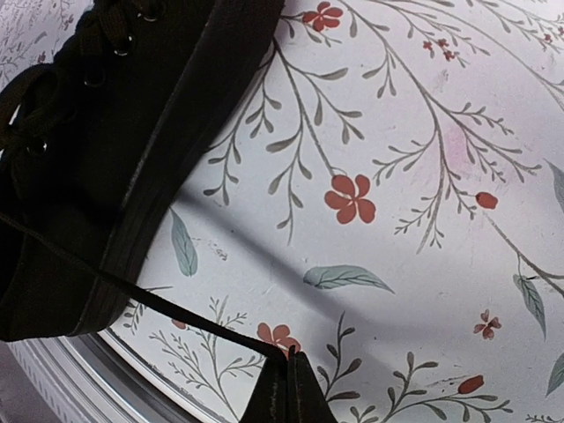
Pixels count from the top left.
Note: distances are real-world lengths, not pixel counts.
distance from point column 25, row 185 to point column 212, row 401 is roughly 13 cm
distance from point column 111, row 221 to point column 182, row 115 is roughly 5 cm
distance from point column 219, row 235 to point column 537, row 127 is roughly 13 cm
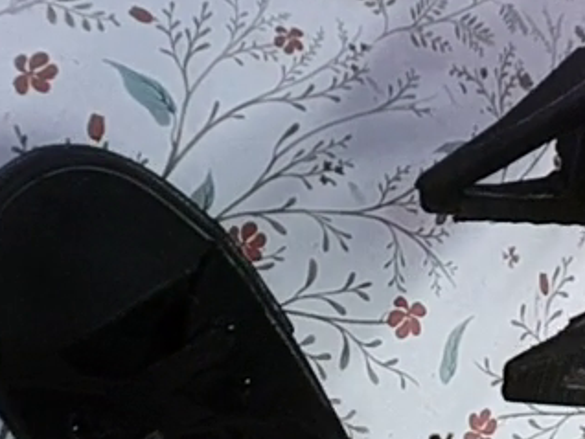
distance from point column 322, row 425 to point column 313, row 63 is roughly 14 cm
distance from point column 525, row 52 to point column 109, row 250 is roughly 26 cm
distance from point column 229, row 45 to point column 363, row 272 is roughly 10 cm
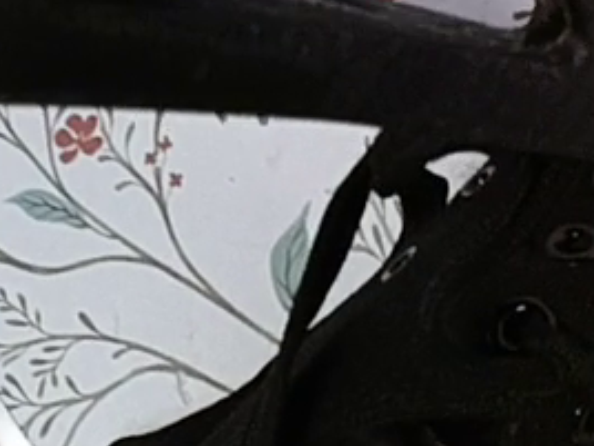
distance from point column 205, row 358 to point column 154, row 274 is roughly 3 cm
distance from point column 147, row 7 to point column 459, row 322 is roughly 6 cm
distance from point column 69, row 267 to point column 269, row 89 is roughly 14 cm
